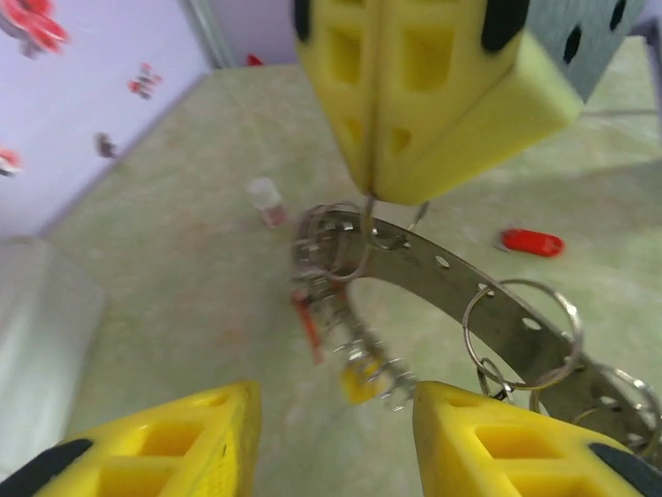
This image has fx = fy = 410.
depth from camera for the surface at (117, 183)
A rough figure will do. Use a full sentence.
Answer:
In this image, the depth of the surface at (117, 183) is roughly 60cm.
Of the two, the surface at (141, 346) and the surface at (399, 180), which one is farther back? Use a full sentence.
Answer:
Of the two, the surface at (141, 346) and the surface at (399, 180), the farther is the surface at (141, 346).
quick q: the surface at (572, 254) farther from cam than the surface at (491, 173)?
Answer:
no
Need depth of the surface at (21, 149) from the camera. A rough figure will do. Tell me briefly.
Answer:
The scene depth at the surface at (21, 149) is 54cm.
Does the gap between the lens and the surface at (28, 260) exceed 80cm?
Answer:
no
